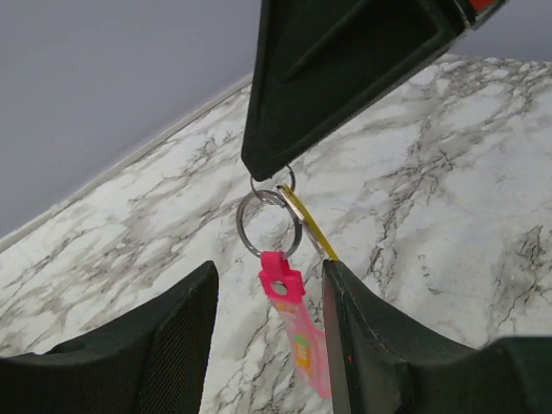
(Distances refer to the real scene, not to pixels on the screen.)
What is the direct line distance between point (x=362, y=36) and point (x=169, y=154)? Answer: I get 49.5 centimeters.
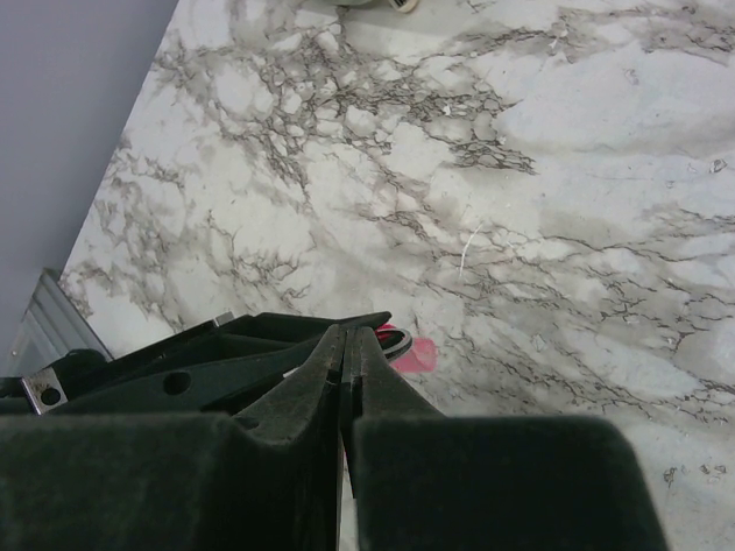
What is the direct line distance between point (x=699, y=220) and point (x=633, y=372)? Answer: I get 9.6 centimeters.
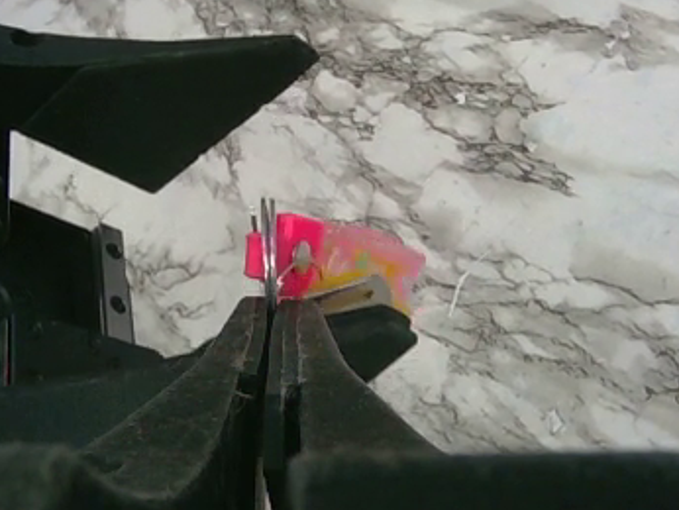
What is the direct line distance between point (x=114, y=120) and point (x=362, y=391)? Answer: I get 15.4 centimeters.
